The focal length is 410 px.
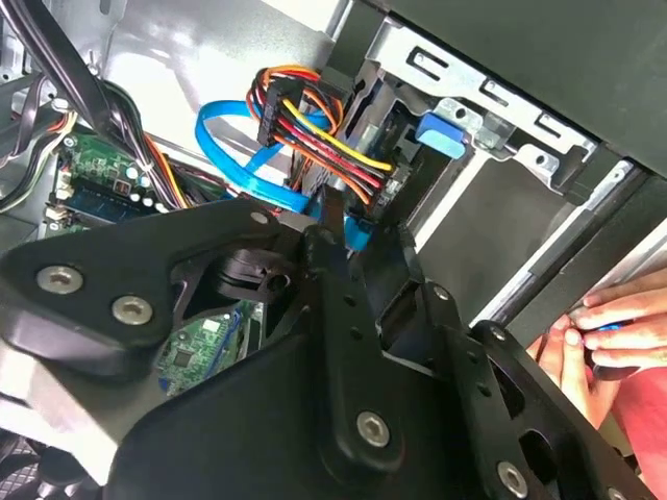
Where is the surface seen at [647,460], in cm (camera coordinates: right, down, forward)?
(41.4, 28.1, 53.6)

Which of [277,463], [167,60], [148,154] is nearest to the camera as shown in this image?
[277,463]

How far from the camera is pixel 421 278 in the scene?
129 millimetres

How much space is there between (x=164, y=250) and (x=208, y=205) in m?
0.025

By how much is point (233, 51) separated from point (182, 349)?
0.269 m

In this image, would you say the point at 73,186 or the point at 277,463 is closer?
the point at 277,463

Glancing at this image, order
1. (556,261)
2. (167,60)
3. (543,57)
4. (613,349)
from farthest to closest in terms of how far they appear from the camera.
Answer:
(613,349) > (167,60) > (556,261) > (543,57)

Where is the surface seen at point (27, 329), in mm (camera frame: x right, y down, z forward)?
(-47, 13, 62)

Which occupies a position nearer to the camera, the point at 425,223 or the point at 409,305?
the point at 409,305

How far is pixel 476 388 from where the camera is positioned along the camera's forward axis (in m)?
0.085

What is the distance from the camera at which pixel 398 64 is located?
0.386 feet

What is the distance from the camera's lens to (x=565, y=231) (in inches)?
6.03

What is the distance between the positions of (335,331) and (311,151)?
0.274 ft

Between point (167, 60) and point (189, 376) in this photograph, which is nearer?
point (167, 60)

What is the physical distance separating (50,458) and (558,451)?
14.48 inches

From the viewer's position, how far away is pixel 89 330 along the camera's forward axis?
6.2 centimetres

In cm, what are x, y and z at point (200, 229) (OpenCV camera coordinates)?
(-3.1, -0.4, 9.6)

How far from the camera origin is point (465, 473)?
0.069 m

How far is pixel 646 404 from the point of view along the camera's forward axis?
1.767ft

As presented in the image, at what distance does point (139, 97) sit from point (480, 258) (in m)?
0.245

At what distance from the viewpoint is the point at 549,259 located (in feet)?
0.522

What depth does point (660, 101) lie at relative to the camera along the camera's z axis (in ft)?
0.400

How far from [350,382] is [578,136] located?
0.113m
